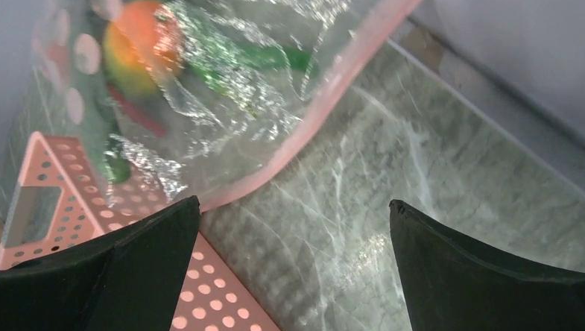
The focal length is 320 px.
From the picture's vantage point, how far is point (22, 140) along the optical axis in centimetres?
52.3

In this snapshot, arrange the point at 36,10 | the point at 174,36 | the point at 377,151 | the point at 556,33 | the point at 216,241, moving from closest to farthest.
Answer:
the point at 556,33 < the point at 377,151 < the point at 174,36 < the point at 216,241 < the point at 36,10

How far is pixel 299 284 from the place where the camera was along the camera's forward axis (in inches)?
9.38

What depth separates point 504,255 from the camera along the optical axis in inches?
3.18

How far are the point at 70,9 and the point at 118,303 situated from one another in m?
0.231

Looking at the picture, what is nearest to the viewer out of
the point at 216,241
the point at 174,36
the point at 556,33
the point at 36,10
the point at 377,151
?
the point at 556,33

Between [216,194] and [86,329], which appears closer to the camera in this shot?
[86,329]

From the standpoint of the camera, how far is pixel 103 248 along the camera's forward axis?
8.8 cm

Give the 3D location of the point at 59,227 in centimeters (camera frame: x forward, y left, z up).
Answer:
(36.0, 25.4, -6.7)

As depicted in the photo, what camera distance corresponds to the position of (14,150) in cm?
54.2

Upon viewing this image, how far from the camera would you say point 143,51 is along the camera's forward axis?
0.726 ft

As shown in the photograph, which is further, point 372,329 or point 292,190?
point 292,190

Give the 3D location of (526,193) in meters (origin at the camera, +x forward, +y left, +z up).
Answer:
(0.161, -0.121, -0.014)

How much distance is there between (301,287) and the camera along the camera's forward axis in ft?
0.778

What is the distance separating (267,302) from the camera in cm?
25.4

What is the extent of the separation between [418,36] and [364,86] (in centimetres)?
4.3

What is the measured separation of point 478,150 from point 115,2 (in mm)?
236

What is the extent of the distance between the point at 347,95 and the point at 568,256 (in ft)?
0.487

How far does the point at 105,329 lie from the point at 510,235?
0.182m

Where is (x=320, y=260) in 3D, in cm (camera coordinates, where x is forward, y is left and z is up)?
(22.8, -2.0, -6.7)

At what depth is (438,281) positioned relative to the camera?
91 millimetres

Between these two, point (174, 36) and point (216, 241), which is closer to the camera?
point (174, 36)
